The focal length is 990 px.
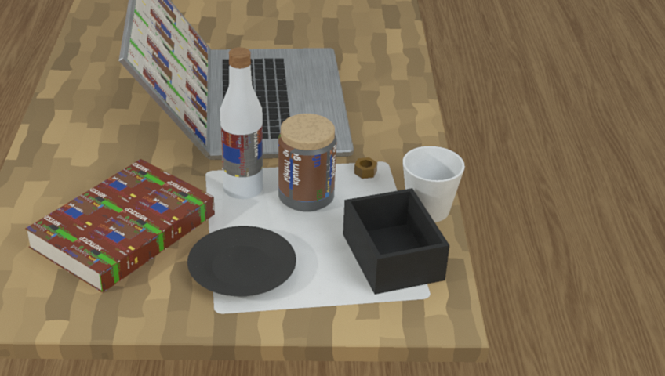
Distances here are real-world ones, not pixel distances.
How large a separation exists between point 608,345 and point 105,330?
1.229m

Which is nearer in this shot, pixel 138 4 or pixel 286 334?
pixel 286 334

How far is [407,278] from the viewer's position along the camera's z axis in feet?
4.327

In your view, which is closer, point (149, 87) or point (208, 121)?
point (149, 87)

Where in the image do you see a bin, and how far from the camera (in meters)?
(394, 233), 1.418 meters

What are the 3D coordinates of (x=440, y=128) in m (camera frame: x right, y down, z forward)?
(0.180, -0.100, 1.654)

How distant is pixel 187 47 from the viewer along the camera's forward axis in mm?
1710

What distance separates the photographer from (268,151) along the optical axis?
156.0cm

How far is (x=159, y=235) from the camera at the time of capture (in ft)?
4.445

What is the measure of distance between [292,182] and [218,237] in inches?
5.27

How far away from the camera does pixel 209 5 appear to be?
1.995 meters

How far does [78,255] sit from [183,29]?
572 millimetres

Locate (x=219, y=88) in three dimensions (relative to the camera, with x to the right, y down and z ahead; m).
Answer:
(-0.196, -0.171, 1.709)

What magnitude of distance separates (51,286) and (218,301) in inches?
8.81

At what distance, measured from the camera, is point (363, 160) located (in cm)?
154.1

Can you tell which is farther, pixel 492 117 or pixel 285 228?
pixel 492 117

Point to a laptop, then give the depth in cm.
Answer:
(205, 74), 172.0 cm

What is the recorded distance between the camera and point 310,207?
56.93 inches

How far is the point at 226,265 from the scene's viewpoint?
4.422ft
